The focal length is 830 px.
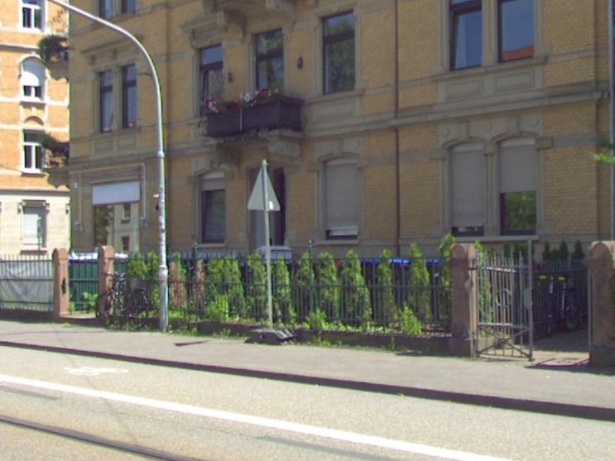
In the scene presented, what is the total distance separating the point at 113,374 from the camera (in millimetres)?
12586

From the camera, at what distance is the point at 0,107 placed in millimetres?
43386

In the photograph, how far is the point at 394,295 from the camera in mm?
13936

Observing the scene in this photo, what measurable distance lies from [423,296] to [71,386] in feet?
18.0

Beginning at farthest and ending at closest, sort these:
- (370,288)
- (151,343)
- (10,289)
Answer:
(10,289)
(151,343)
(370,288)

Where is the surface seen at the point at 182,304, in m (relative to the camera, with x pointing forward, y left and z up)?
(16.45, 2.52, -1.44)

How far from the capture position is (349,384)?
34.7 ft

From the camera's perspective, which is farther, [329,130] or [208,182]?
[208,182]

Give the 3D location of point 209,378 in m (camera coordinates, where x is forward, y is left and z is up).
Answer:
(11.40, 1.37, -2.00)

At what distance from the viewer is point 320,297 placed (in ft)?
46.3

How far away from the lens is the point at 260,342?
13.7m

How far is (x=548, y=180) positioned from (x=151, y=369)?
365 inches

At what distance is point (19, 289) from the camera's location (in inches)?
752

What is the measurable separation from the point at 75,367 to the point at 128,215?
12818 millimetres

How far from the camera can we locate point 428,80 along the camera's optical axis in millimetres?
19116

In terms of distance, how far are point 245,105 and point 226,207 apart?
281cm

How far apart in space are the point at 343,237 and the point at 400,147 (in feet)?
9.17

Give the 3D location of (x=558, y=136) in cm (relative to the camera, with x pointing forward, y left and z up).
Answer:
(1715, -509, 185)

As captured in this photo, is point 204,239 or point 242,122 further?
point 204,239

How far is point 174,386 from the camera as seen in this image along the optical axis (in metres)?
11.1

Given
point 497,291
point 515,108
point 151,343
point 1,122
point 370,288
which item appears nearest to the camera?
point 497,291

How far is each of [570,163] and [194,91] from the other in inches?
462
